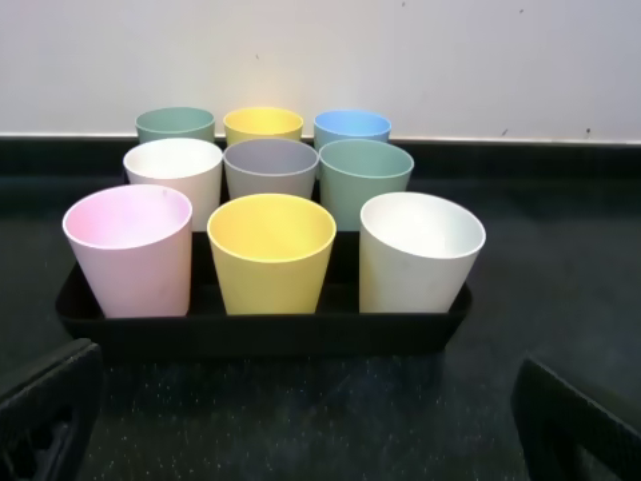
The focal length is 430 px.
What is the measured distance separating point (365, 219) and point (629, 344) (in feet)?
0.71

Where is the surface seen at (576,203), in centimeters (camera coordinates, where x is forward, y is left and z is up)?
(51.2, -28.8, 4.2)

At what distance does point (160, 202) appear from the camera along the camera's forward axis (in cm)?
28.1

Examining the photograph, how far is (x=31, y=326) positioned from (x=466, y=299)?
0.982 feet

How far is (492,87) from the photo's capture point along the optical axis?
0.49m

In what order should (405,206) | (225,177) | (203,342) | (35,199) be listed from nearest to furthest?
(203,342) < (405,206) < (225,177) < (35,199)

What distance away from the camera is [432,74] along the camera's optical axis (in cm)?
47.1

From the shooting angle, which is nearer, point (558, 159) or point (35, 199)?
point (35, 199)

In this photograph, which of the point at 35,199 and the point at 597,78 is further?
the point at 597,78

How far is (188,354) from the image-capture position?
272 millimetres

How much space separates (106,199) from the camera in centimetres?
27.0

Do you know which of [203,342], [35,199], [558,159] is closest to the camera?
[203,342]

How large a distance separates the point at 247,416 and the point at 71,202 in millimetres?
312

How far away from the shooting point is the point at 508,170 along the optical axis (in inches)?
20.94

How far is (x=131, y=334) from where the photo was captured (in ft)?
0.83

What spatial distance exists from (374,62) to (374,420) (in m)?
0.35

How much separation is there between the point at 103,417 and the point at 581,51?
55.9 centimetres

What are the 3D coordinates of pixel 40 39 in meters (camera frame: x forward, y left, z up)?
(0.399, 0.274, 0.197)

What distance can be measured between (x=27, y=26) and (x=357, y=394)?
0.45 m

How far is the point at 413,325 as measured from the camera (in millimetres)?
278

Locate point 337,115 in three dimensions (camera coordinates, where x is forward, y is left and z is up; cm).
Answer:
(44.2, -1.6, 12.7)

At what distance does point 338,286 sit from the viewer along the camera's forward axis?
0.35 metres

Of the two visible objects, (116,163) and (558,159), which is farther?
(558,159)
